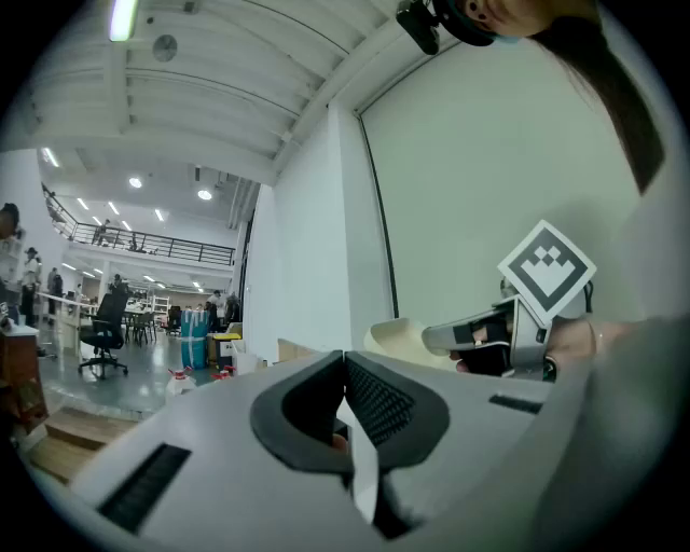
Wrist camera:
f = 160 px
Give the depth of the spot at pixel 401,210 relative to the camera. Measure in inches.

Depth: 26.4 in.

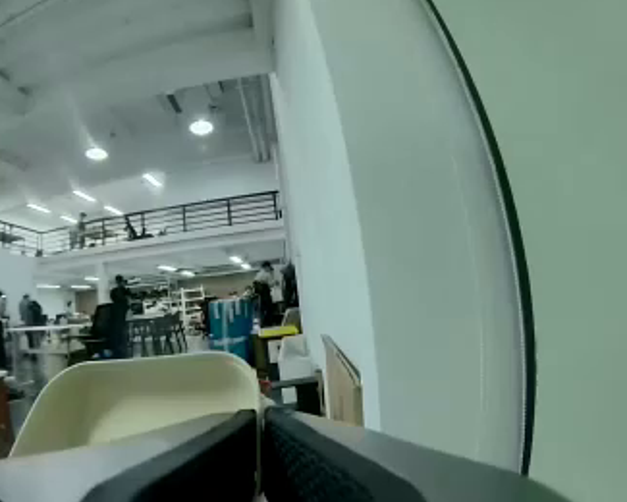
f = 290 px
Give the depth of the spot at pixel 33,103 relative to the camera. Measure in inches.

Depth: 58.9 in.

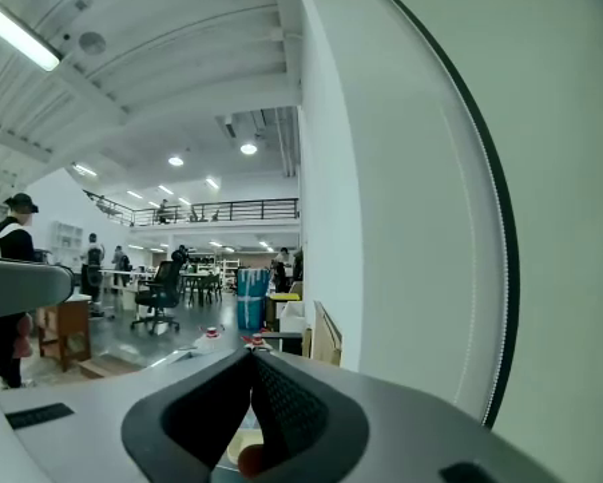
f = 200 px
Give the depth of the spot at pixel 111,87 relative to the camera. Measure in inches.

Depth: 45.7 in.

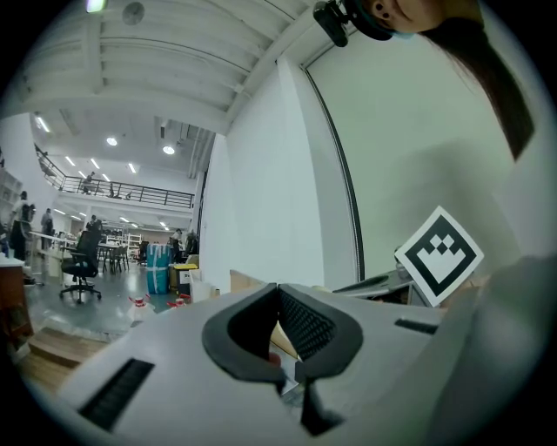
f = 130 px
Give the depth of the spot at pixel 339,131 relative to the camera. Measure in inches.

Depth: 21.1 in.

